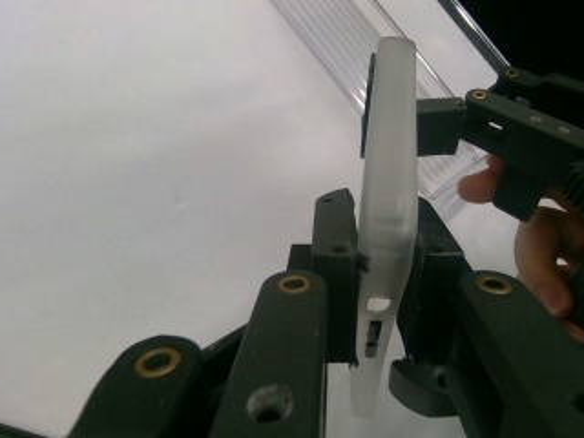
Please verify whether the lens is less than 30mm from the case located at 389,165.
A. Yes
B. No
B.
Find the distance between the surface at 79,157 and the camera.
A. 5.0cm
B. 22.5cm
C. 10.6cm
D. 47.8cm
B.
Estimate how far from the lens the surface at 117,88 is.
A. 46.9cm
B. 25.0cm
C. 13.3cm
B.
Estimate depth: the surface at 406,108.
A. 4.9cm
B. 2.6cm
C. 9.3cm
C.
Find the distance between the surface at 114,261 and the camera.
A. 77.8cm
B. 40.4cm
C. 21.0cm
C.
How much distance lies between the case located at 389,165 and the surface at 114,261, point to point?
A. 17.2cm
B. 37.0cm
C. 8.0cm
A.
